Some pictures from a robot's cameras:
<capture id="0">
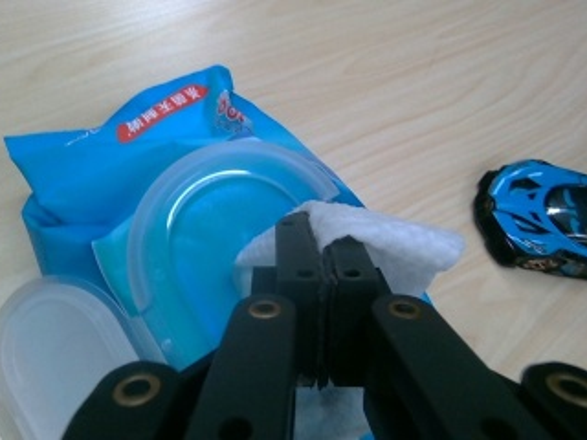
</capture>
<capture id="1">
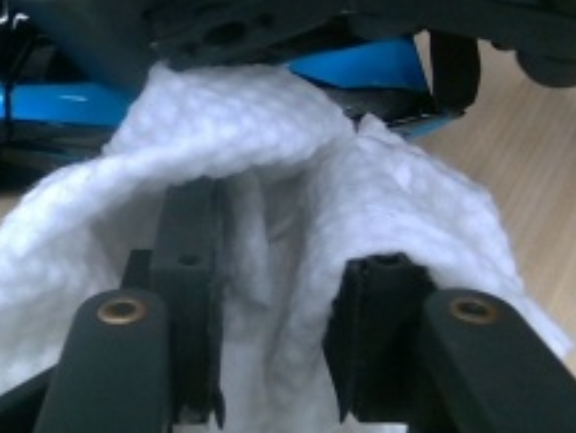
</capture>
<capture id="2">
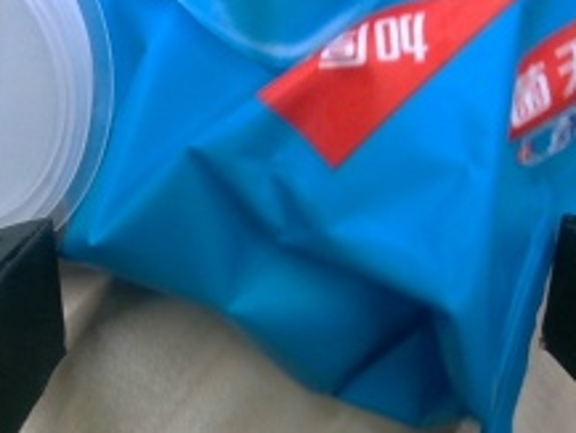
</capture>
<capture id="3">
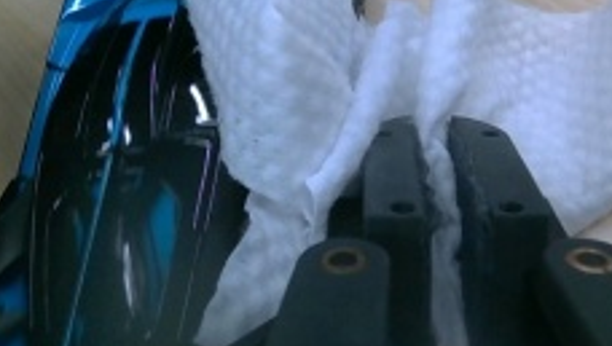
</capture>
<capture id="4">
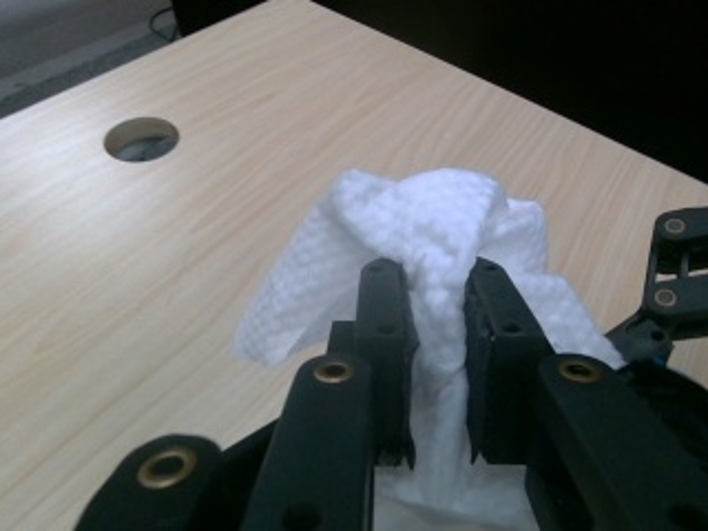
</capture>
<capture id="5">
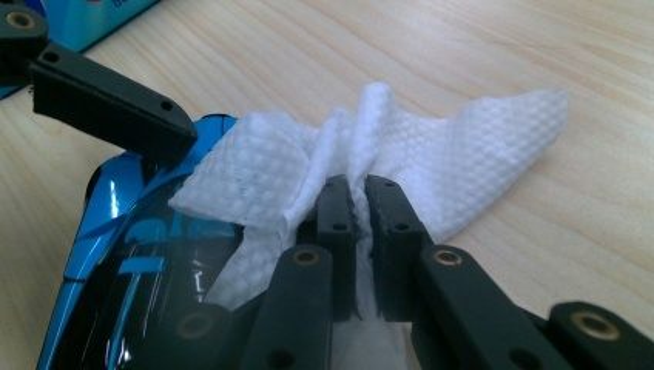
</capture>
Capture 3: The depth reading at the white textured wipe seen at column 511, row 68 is 102 mm.
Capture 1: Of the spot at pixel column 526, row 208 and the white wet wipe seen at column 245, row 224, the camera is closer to the white wet wipe seen at column 245, row 224.
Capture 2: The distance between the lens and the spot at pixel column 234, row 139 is 75 mm.
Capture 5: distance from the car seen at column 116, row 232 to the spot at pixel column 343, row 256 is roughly 69 mm
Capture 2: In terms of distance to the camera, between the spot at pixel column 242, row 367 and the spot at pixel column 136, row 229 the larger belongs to the spot at pixel column 242, row 367.
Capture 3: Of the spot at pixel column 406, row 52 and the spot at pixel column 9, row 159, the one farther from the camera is the spot at pixel column 9, row 159.
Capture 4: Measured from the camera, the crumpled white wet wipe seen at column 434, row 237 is 107 mm away.
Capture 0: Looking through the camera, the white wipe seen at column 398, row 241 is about 102 mm away.
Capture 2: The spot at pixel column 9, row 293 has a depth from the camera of 71 mm.
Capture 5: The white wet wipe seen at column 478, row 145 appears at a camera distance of 98 mm.
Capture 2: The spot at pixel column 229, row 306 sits 81 mm from the camera.
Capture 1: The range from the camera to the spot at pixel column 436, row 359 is 59 mm.
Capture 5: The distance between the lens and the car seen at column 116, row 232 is 96 mm.
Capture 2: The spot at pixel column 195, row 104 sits 83 mm from the camera.
